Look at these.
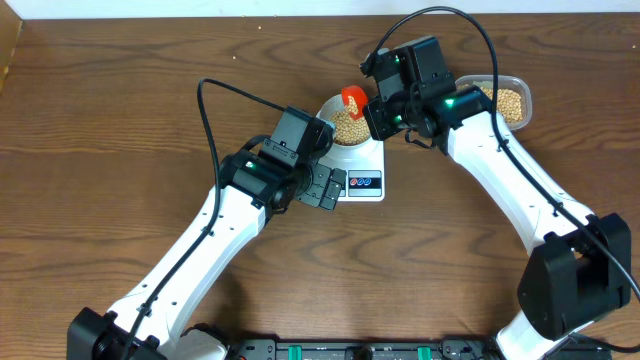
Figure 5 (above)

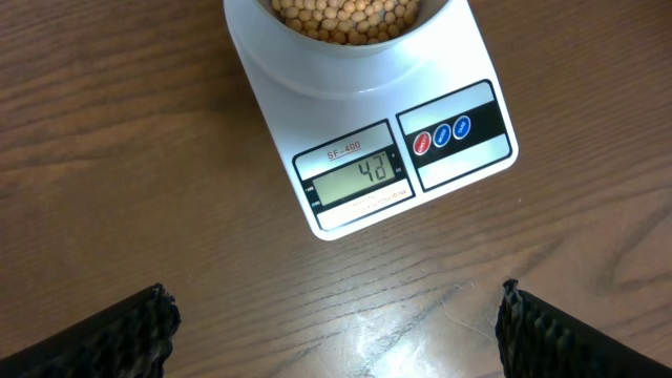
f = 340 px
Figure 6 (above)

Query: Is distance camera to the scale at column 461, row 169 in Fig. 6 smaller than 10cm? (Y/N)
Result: N
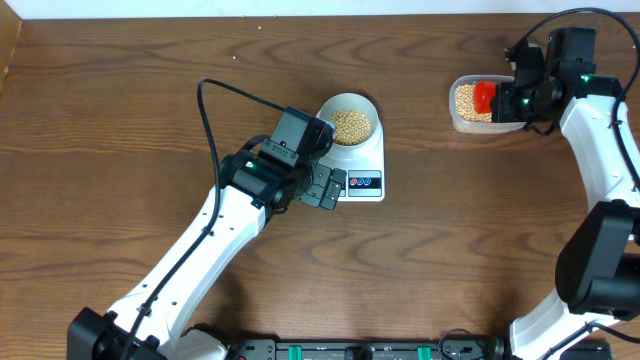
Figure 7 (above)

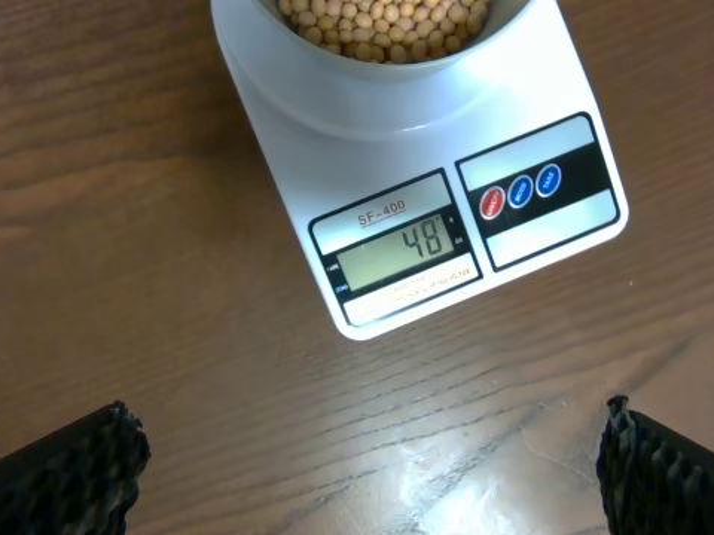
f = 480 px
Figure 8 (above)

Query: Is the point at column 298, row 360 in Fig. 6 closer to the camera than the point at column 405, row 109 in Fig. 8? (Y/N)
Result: N
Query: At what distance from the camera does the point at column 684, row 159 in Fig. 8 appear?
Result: Around 24.1cm
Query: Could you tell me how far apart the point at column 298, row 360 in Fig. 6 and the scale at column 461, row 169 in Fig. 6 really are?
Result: Around 17.5cm
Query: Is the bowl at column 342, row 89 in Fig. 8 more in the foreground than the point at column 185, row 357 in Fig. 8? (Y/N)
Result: Y
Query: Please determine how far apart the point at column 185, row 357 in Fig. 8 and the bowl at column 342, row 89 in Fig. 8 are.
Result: Around 14.8cm
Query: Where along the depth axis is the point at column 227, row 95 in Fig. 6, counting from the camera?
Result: Around 23.8cm
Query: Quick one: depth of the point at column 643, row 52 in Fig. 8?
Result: Around 24.1cm
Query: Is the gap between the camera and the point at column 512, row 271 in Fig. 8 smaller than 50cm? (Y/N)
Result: Y
